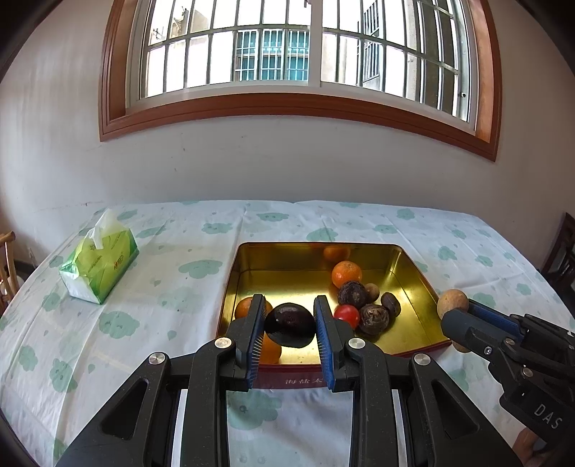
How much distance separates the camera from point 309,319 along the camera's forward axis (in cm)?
10.7

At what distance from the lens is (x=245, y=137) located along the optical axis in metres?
0.578

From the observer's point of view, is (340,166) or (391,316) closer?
(391,316)

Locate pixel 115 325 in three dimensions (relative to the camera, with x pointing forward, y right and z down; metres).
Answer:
(0.203, -0.221, 0.105)

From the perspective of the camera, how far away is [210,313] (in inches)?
9.66

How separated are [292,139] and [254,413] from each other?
24.56 inches

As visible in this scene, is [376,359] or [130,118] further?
[130,118]

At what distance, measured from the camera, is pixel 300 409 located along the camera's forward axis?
0.508ft

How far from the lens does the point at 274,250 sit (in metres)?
0.298

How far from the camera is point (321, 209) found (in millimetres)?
512

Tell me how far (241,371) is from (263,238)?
336mm

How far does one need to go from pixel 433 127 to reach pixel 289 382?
778mm

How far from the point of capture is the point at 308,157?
2.006 ft

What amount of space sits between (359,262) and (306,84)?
0.602 meters

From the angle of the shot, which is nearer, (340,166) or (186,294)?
(186,294)

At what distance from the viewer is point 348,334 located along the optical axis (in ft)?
0.287

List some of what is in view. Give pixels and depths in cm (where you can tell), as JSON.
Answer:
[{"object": "gold-lined red tin", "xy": [316, 259], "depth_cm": 31.0}, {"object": "green tissue pack", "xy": [98, 266]}, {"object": "cloud-print tablecloth", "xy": [161, 287], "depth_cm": 27.3}, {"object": "dark avocado", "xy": [290, 325], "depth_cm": 10.3}, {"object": "dark chair", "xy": [562, 259]}, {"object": "kiwi", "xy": [451, 303], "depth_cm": 10.7}]

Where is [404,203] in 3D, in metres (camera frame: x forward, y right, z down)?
(0.682, 0.398, -0.139)
